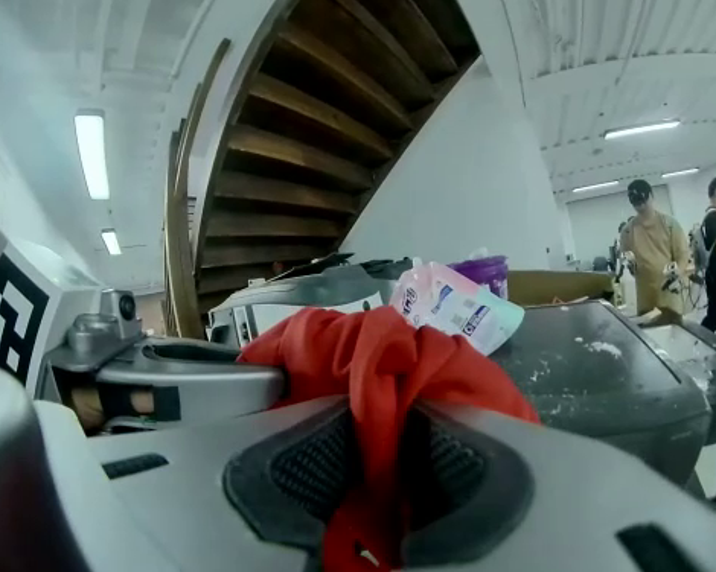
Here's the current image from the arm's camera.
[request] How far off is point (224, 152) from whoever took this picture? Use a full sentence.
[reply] The distance between the lens and point (224, 152) is 94.9cm.
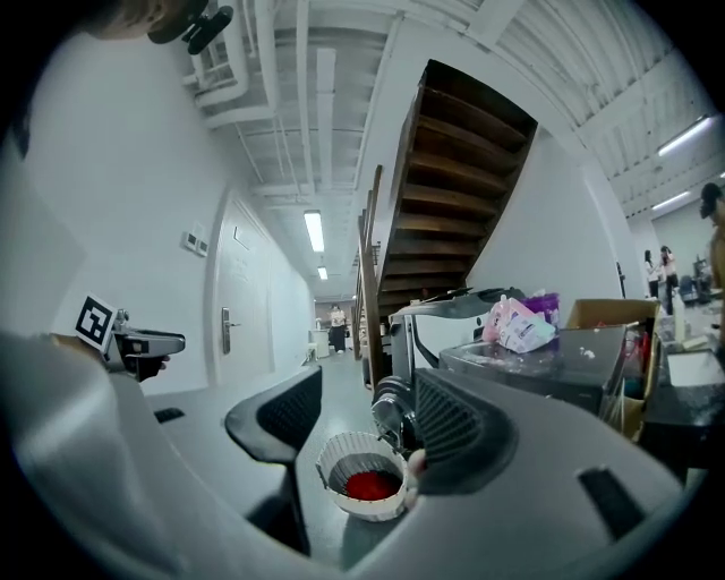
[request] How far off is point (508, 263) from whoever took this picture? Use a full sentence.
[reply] The distance between the lens and point (508, 263) is 148.6cm.
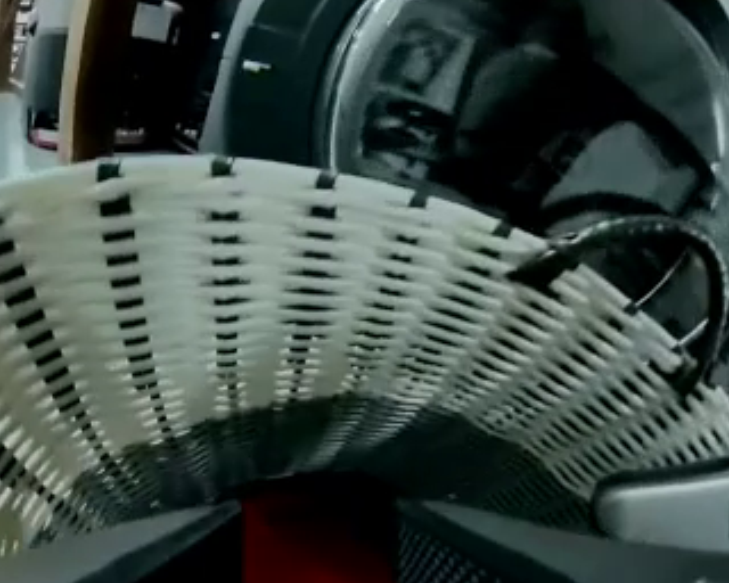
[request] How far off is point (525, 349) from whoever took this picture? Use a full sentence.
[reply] The distance between the lens and point (525, 349) is 19.0cm.
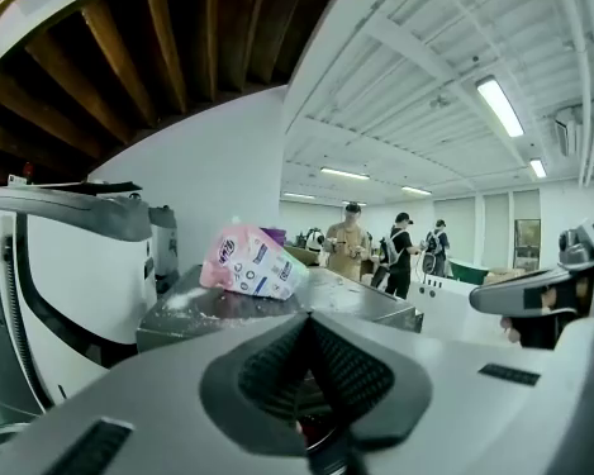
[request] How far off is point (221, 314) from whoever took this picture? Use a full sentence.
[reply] The distance between the lens and point (221, 314) is 34.6cm.
